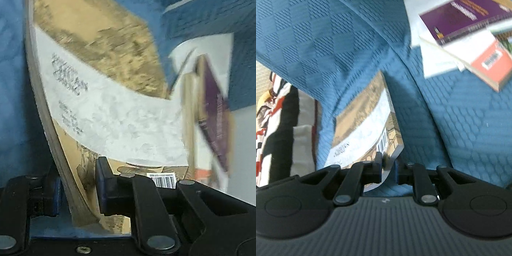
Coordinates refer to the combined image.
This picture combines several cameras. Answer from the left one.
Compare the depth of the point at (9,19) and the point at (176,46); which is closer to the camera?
The point at (9,19).
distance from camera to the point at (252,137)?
0.724 metres.
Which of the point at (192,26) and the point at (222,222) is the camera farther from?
The point at (192,26).
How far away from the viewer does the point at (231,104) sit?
0.672 metres.
